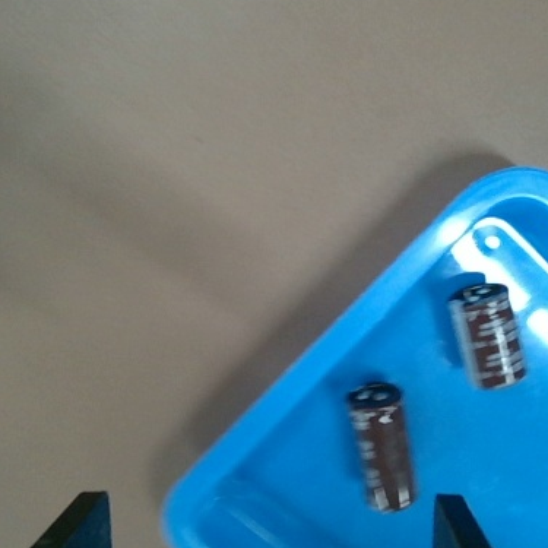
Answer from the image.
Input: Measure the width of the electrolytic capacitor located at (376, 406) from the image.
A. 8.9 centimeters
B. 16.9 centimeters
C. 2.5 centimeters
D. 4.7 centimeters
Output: C
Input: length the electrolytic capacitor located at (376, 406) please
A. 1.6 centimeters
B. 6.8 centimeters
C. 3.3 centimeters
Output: B
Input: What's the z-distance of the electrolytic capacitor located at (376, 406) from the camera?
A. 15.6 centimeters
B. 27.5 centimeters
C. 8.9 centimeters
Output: B
